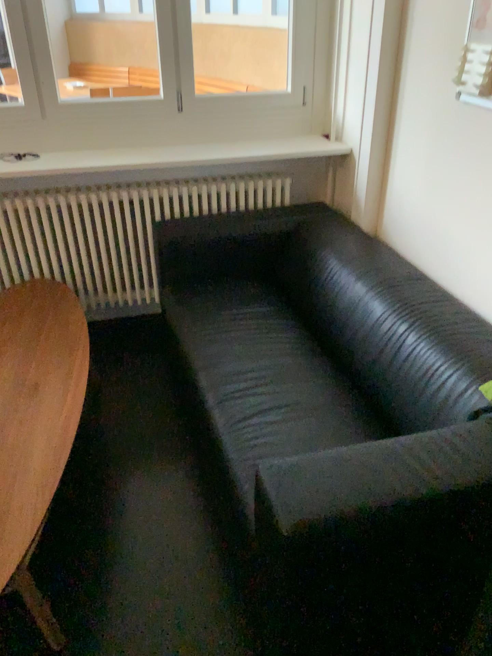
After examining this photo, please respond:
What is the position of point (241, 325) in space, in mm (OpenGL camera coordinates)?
(-15, -17, -2066)

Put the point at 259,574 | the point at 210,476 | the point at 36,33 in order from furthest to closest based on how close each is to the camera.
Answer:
the point at 36,33
the point at 210,476
the point at 259,574

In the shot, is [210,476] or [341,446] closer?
[341,446]

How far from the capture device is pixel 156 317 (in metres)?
2.96

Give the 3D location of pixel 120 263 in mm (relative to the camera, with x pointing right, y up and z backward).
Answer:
(-629, 287, -2752)

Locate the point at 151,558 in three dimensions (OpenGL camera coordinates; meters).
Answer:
(-0.29, -0.74, -1.69)

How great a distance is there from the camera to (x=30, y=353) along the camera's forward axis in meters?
1.95

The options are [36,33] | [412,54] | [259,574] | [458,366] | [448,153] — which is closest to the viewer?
[259,574]

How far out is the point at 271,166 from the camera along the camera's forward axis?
278 centimetres

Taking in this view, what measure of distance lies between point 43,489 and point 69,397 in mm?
353

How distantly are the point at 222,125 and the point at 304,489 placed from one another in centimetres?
206

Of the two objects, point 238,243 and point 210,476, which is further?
point 238,243

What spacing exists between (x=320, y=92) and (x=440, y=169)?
1.03m

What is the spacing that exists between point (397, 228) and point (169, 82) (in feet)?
4.18

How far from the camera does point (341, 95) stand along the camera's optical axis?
2.54 m

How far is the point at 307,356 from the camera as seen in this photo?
1.90m

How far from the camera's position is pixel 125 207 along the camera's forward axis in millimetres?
2615

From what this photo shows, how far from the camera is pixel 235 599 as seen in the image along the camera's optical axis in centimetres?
156

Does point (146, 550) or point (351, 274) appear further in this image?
point (351, 274)

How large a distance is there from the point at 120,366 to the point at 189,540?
1.04 m

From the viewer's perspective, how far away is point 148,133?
260 centimetres

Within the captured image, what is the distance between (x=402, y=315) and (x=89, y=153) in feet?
5.34

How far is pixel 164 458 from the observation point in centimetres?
206
